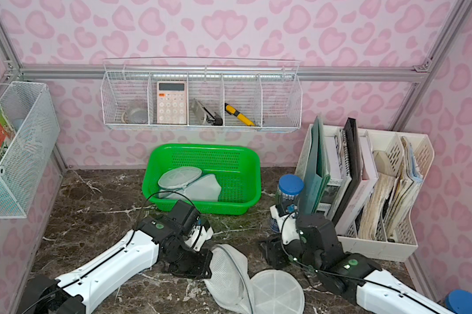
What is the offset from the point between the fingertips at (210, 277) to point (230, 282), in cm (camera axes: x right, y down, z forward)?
5.2, 2.1, 3.2
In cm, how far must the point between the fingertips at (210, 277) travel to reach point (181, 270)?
11.5
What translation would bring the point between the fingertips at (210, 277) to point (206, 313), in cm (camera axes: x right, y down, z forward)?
-1.1, 11.2, 5.8
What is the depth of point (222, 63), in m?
0.975
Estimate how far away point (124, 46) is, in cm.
93.0
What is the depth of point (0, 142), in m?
0.809
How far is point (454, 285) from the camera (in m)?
0.905
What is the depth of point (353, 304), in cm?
57.9
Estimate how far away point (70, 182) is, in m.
1.200
